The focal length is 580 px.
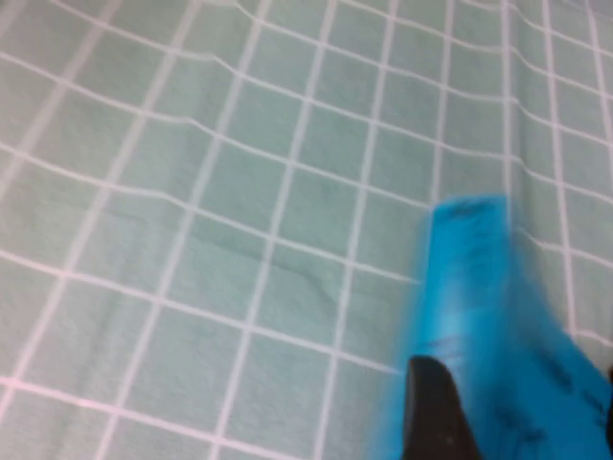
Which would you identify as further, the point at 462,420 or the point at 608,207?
the point at 608,207

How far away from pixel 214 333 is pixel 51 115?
13.5cm

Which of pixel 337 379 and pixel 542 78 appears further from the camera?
pixel 542 78

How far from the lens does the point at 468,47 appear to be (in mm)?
376

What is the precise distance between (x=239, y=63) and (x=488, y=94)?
0.153 meters

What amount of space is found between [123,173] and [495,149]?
0.204m

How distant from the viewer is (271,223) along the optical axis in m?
0.272

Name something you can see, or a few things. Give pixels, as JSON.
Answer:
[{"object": "book", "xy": [479, 287]}]

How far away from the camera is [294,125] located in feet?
1.004

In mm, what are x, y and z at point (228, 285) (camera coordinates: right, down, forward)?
(-31, 21, 252)

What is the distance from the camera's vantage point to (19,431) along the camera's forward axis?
0.691ft

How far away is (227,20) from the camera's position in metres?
0.338

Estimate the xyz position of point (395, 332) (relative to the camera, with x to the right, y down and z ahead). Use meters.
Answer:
(0.043, 0.042, 0.257)

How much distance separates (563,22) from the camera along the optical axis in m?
0.422

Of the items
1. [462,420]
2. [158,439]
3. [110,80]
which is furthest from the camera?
[110,80]

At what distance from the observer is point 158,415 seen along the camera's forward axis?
0.220m

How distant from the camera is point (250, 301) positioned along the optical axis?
25.0 cm
